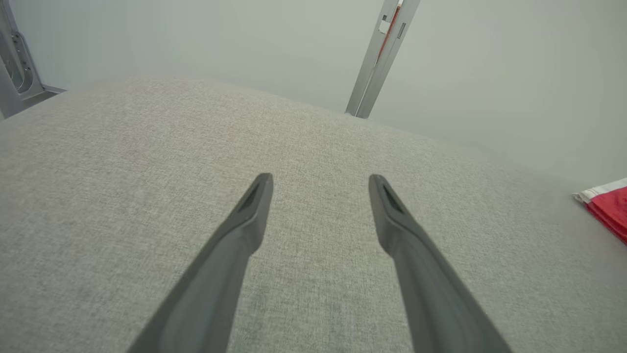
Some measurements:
1. Could you tell me how far apart the spot at pixel column 274, row 90 and the spot at pixel column 348, row 281 really are? (in centimetres) Round it. Tell me briefly.
Approximately 62 centimetres.
2. Is the spot at pixel column 317, row 166 or the spot at pixel column 259, row 38 the nearer one? Tell me briefly.
Should be the spot at pixel column 317, row 166.
3. Work out whether the spot at pixel column 156, row 278 or the spot at pixel column 274, row 90 is the more distant one. Answer in a sentence.
It's the spot at pixel column 274, row 90.
4. Next, the distance between the spot at pixel column 527, row 293 and the spot at pixel column 259, row 38. (in centimetres) Round it. Tell me briefly.
Just about 68 centimetres.
5. How far back from the lens is the spot at pixel column 56, row 72? (in centimetres) Round it. Answer in a sentence.
Its depth is about 71 centimetres.
6. Range to the spot at pixel column 348, row 281? (in centimetres) Round it. Tell me briefly.
Depth: 17 centimetres.
7. What is the true 3D distance from the spot at pixel column 56, row 72 to the spot at pixel column 156, row 278? (in centimetres) Round it. Tell me briefly.
98 centimetres
